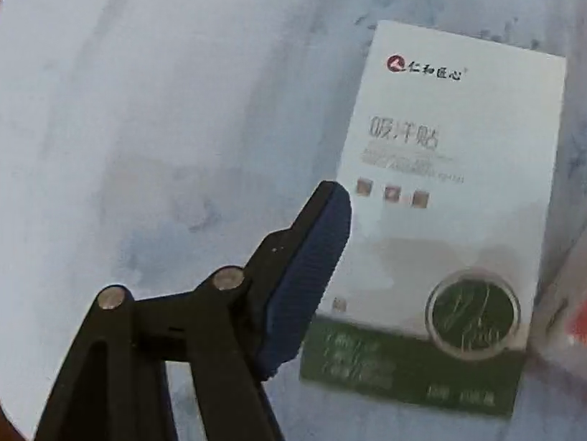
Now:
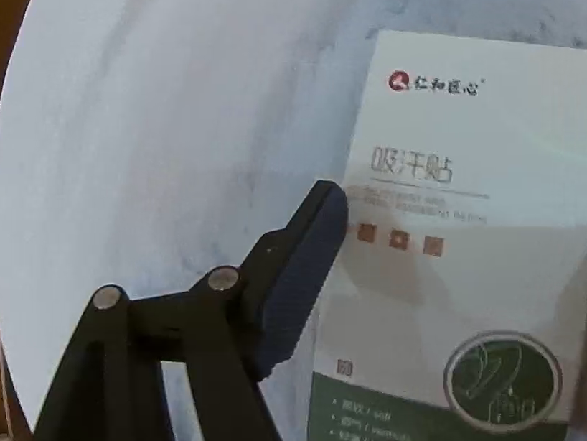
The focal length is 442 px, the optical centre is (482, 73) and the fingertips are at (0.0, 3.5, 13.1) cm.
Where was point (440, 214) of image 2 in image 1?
[427, 174]
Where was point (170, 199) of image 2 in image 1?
[165, 155]
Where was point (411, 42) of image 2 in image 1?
[406, 33]
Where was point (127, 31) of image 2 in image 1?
[123, 0]
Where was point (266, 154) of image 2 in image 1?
[261, 119]
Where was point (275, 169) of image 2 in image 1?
[271, 134]
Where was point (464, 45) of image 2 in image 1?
[450, 39]
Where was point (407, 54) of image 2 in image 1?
[402, 42]
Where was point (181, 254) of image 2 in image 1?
[174, 207]
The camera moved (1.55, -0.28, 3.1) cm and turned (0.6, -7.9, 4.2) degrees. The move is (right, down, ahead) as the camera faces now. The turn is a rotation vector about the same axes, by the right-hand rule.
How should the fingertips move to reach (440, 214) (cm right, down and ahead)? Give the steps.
In image 1: (427, 174)
Lens distortion: small
With the camera's turn undone = (427, 174) rotated by (-0.6, 7.9, -4.2) degrees = (496, 180)
Parallax in x = 496 - 440 = 56 px
Pixels from centre = 496 - 482 = 14 px
Depth = (focal length · move right - pixels from centre · move ahead) / parallax = (442 · 1.55 - 14 · 3.1) / 56 = (685.1 - 43.4) / 56 = 641.7 / 56 = 11.5 cm
Right of the camera = (x - centre x) · depth / focal length = (440 - 482) · 11.5 / 442 = -1.1 cm
Down from the camera = (y - centre y) · depth / focal length = (214 - 73) · 11.5 / 442 = 3.7 cm
Offset = (right, down, depth) - fingertips = (-1.1, 3.7, 11.5) - (0.0, 3.5, 13.1) = (-1.1, 0.2, -1.6) cm
Between the fingers? yes
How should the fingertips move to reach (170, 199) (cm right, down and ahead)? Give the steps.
In image 1: (165, 155)
Lens distortion: too large to triangulate
Estimated depth ≈ 15.1 cm
Right of the camera ≈ -13.5 cm
Down from the camera ≈ 5.4 cm
Offset = (right, down, depth) - fingertips = (-13.5, 5.4, 15.1) - (0.0, 3.5, 13.1) = (-13.5, 1.9, 2.0) cm
Between the fingers? no
